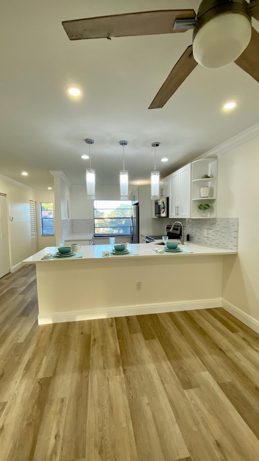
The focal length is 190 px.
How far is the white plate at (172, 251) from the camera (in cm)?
246.3
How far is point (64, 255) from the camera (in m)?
2.283
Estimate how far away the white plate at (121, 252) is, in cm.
236.7
